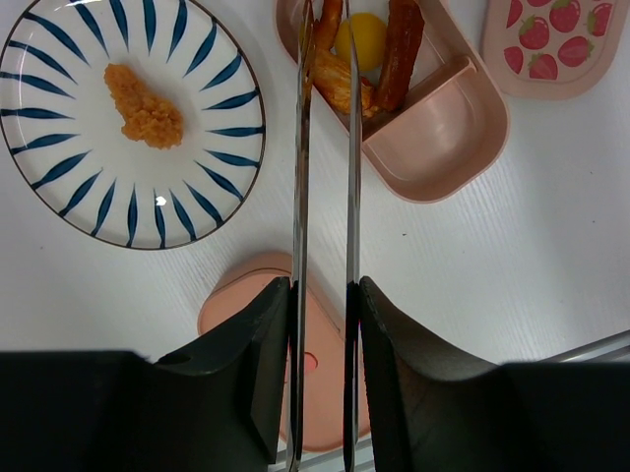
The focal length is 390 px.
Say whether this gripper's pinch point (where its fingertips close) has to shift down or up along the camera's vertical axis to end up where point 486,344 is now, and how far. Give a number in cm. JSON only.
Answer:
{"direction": "down", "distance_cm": 8.9}

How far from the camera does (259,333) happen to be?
90 millimetres

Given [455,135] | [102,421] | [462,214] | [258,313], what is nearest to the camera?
[102,421]

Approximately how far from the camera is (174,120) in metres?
0.284

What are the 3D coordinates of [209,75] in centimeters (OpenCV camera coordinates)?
(-8.5, -12.3, 29.2)

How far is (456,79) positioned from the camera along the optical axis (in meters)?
0.292

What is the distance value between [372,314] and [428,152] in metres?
0.242

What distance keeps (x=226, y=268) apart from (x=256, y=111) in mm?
142

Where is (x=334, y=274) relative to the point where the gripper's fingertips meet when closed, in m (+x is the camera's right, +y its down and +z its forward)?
(0.012, 0.016, 0.206)

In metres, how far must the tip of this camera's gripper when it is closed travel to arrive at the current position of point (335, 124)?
0.189

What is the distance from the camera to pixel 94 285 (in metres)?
0.354

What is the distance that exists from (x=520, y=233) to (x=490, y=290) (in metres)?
0.060

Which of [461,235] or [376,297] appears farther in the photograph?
[461,235]

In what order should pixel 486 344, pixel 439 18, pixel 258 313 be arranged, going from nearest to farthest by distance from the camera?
pixel 258 313
pixel 439 18
pixel 486 344

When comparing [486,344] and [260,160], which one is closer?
[260,160]

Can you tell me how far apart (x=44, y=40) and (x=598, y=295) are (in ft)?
1.699

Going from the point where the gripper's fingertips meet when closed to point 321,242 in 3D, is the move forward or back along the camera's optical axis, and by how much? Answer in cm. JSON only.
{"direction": "forward", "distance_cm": 19.5}

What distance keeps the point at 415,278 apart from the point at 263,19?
0.251 meters

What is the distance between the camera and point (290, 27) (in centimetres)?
27.3

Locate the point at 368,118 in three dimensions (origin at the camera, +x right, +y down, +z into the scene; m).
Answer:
(0.037, -0.090, 0.292)

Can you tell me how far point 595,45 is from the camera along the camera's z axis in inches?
11.29

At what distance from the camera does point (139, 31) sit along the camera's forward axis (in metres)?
0.282

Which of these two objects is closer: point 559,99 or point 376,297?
point 376,297

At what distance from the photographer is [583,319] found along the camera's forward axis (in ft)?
1.225

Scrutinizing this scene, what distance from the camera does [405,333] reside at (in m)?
0.091

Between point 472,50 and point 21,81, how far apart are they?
331mm

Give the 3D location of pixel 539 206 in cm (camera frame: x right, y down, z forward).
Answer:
(19.3, -2.7, 33.6)
